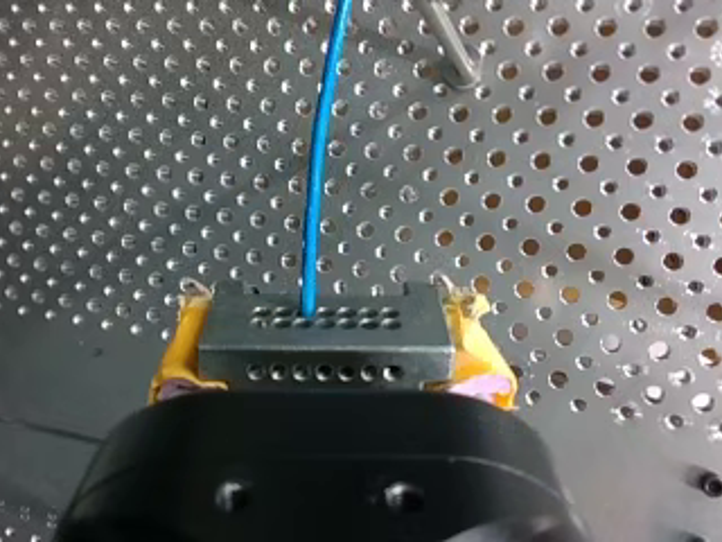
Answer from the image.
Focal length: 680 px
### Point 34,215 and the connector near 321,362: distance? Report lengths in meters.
0.354 meters

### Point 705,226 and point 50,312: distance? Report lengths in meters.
0.355 meters

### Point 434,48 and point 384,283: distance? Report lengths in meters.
0.117 meters

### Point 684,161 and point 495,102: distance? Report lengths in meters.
0.087 meters

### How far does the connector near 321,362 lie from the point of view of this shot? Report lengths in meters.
0.111 meters

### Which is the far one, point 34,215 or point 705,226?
point 34,215

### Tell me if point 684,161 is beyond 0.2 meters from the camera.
yep

